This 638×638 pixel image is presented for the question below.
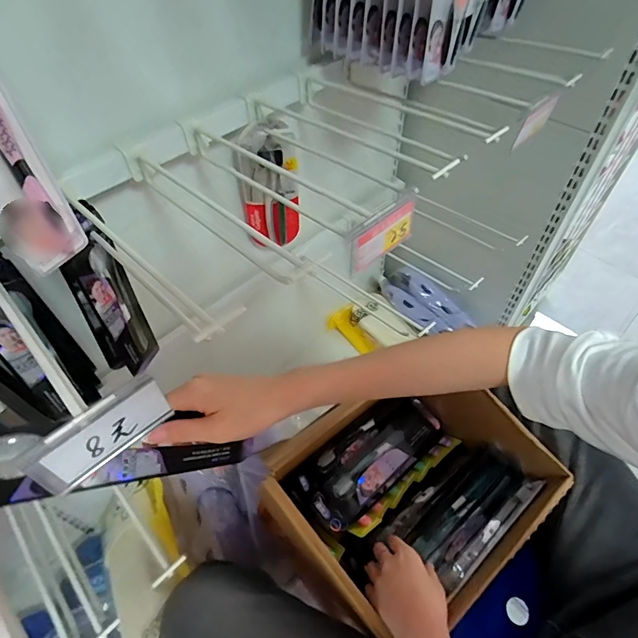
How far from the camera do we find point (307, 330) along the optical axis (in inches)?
46.22

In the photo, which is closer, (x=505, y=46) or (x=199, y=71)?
(x=199, y=71)

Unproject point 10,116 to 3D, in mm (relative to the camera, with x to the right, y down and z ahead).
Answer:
(-171, -112, 238)

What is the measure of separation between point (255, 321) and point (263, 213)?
53.3 cm

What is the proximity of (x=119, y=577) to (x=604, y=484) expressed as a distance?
740 mm

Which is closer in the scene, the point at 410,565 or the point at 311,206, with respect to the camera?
the point at 410,565

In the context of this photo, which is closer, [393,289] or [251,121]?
[251,121]

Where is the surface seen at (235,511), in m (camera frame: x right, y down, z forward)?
(-0.161, 0.371, 0.826)

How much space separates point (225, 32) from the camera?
1.667 ft

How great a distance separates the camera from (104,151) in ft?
1.690

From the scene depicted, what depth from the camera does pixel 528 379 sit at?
354 mm

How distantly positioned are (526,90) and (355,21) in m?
0.265

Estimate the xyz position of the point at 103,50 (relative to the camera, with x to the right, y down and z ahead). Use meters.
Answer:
(-0.221, -0.275, 0.440)

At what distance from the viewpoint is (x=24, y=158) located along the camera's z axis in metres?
0.252

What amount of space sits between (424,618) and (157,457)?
287 millimetres

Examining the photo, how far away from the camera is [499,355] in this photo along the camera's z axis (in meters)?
0.361

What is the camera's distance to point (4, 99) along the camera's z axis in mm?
234

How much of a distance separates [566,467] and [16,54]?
2.490 ft

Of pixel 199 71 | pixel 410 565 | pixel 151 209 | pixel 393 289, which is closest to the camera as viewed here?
pixel 410 565

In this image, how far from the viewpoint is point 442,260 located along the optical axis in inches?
40.86

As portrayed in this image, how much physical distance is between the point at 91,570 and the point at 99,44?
815mm

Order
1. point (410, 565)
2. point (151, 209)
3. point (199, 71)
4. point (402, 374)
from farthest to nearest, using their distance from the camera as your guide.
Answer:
point (151, 209), point (199, 71), point (410, 565), point (402, 374)

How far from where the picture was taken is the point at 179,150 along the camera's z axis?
54.6cm
